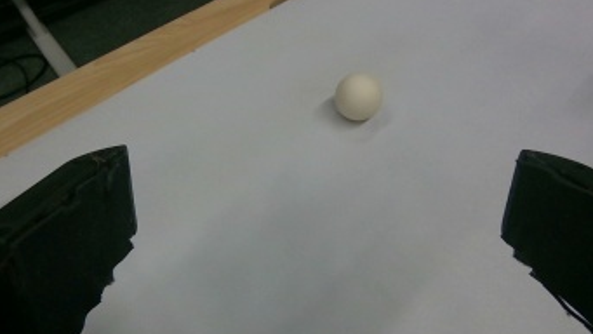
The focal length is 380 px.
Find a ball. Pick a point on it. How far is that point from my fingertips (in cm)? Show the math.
Where the fingertips would meet: at (315, 173), depth ~ 11.4 cm
Ball: at (359, 94), depth ~ 30.7 cm
Ahead = object depth - fingertip depth = 30.7 - 11.4 = 19.3 cm
Right of the fingertips ~ 5.2 cm
Down from the fingertips ~ -5.1 cm
Distance = sqrt(ahead**2 + right**2 + down**2) = sqrt(19.3**2 + 5.2**2 + (-5.1)**2) = 20.6 cm
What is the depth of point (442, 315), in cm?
23.0
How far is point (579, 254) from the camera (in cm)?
6.8
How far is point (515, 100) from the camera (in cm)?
34.0
